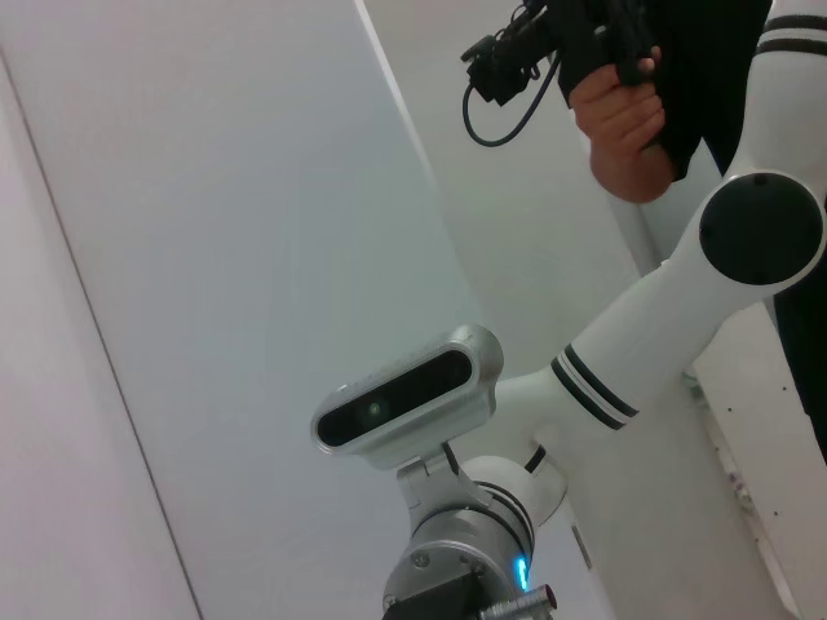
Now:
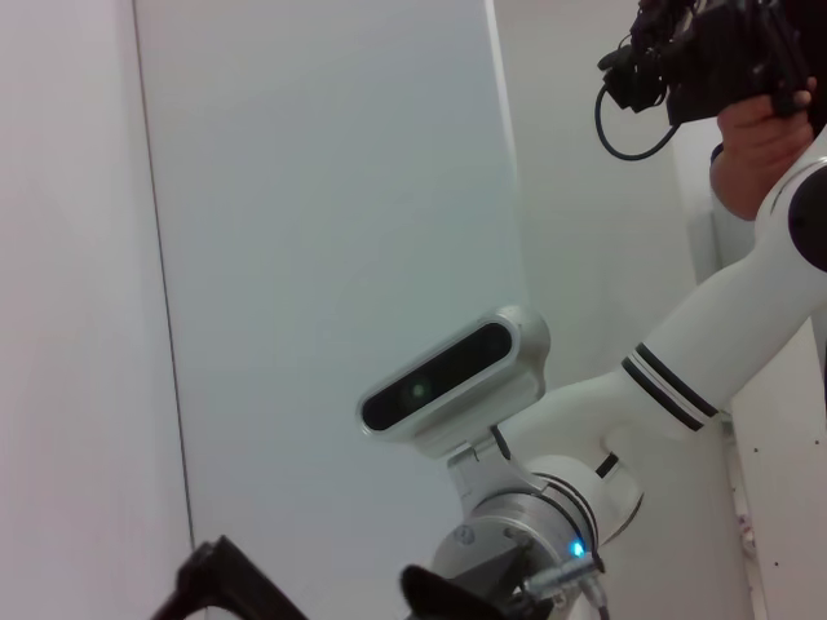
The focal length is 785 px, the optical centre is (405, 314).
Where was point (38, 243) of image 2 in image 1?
out of view
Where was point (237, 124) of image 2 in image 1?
[164, 232]
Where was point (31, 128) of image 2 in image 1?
out of view
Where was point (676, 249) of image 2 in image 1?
[608, 235]
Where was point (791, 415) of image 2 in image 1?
[753, 367]
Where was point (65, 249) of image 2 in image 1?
[21, 408]
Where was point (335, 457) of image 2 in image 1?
[340, 541]
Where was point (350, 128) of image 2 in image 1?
[279, 212]
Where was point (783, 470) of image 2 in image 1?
[759, 422]
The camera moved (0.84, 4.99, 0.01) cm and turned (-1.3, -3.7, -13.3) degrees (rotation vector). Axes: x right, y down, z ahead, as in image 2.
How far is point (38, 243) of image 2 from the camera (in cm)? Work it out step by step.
Match in image 1: out of view, so can't triangulate
Depth by eye ≈ 67.2 cm
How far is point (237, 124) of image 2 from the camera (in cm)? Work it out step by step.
Match in image 1: (164, 232)
Lens distortion: small
Without the rotation = (164, 232) rotated by (1.3, 3.7, 13.3) degrees = (244, 169)
Shift in y = 169 - 124 = 45 px
Pixels from centre = 169 - 314 = -145 px
Depth = (focal length * move down - pixels from centre * move ahead) / shift = (785 * 4.99 - (-145) * 0.01) / 45 = (3917.15 - (-1.45)) / 45 = 3918.6 / 45 = 87.1 cm
